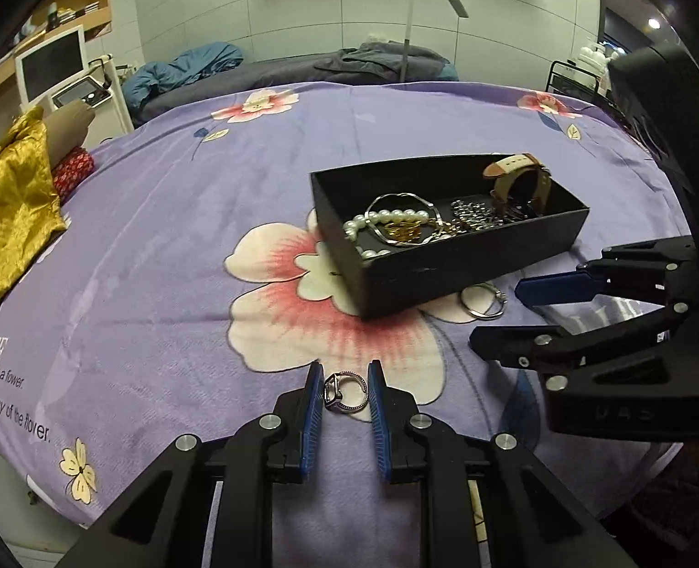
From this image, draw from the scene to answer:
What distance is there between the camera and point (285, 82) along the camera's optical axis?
2.433ft

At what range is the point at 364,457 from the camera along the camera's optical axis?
0.338ft

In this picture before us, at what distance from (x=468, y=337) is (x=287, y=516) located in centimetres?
12.7

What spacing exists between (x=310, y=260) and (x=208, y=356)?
8.5 centimetres

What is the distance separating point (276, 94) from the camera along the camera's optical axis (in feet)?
1.49

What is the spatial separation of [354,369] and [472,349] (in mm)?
64

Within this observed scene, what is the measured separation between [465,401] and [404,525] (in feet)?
0.22

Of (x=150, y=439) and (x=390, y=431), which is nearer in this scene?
(x=390, y=431)

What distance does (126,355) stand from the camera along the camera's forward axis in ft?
0.42

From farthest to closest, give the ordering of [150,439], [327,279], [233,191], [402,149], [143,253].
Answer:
[402,149]
[233,191]
[143,253]
[327,279]
[150,439]

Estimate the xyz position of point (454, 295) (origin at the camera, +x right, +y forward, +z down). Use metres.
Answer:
(0.062, 0.159, 0.006)

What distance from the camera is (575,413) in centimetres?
5.6

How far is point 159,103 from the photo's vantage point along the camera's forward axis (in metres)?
0.90

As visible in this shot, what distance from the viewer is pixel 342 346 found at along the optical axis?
13.8cm

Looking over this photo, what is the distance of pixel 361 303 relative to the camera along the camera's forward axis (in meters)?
0.14

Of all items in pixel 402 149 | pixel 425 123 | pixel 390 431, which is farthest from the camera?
pixel 425 123

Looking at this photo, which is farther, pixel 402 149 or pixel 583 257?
pixel 402 149

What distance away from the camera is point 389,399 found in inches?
3.65

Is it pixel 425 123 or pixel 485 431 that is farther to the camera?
pixel 425 123

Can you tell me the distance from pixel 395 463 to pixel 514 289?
0.14 m

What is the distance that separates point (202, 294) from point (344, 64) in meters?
0.83

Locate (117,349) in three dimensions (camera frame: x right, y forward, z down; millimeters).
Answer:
(-148, 130, 40)

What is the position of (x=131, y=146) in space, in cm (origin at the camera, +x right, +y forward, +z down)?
(-42.8, 37.9, -28.0)
